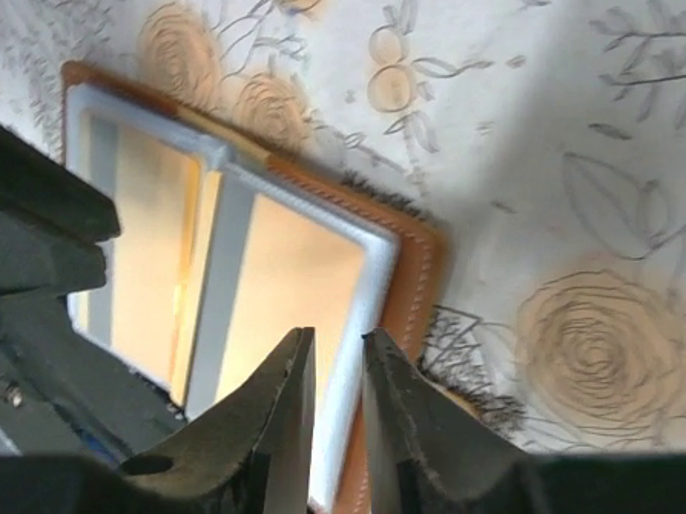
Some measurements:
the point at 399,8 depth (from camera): 154mm
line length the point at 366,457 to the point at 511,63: 111mm
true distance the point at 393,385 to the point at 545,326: 61mm
